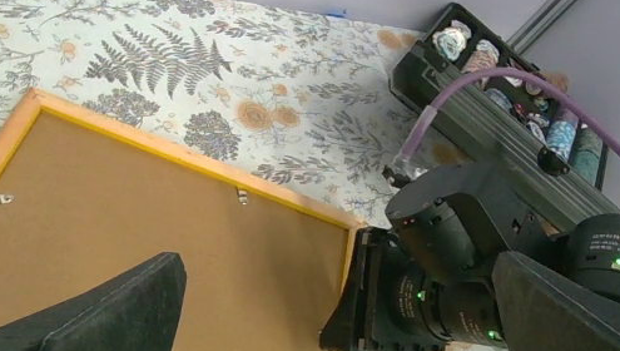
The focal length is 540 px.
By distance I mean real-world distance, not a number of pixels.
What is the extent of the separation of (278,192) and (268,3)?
294mm

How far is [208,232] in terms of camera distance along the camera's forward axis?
1.634 feet

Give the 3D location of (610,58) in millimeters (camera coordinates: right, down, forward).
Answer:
(475, -186, 819)

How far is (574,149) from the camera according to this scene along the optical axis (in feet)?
2.454

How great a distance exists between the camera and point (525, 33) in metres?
0.928

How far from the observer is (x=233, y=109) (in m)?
0.591

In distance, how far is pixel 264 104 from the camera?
616mm

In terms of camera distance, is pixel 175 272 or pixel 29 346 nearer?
pixel 29 346

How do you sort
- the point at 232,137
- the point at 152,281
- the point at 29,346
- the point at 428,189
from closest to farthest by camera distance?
1. the point at 29,346
2. the point at 152,281
3. the point at 428,189
4. the point at 232,137

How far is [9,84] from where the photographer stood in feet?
1.632

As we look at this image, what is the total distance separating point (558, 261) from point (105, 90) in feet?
1.420

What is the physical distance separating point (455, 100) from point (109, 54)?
1.138 ft

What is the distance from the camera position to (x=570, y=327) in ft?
0.313

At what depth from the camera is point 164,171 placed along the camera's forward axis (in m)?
0.514

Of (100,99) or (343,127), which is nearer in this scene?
(100,99)

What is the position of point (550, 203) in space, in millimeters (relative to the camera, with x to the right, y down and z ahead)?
(228, 27, 494)

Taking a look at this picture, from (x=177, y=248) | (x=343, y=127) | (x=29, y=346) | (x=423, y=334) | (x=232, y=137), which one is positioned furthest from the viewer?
(x=343, y=127)

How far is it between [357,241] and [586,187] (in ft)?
0.772

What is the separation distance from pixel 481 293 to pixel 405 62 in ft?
0.823

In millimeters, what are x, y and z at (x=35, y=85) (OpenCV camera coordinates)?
(-248, -81, 508)

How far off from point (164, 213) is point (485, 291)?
11.64 inches

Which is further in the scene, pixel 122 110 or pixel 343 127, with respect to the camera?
pixel 343 127

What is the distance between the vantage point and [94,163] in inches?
19.24
